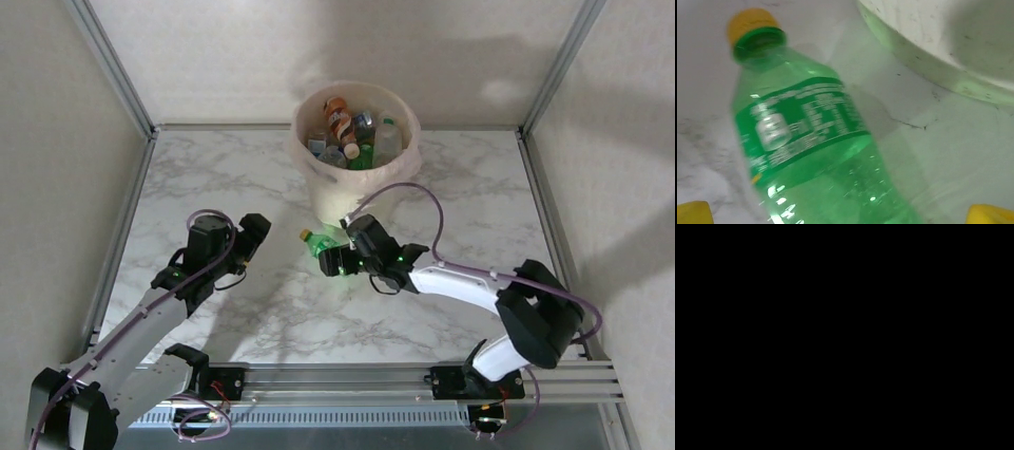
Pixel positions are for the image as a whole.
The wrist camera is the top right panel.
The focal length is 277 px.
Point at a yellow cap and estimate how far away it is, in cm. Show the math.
Position in the image: (755, 25)
Endpoints: (726, 33), (771, 14)
Size in pixels = sqrt((771 - 726)^2 + (33 - 14)^2) = 49 px
Real size: about 2.6 cm
Distance from the camera = focal length * real size / size in pixels = 277 * 2.6 / 49 = 14.7 cm
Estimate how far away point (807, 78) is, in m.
0.127
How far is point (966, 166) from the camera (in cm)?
14.7
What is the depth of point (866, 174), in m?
0.124
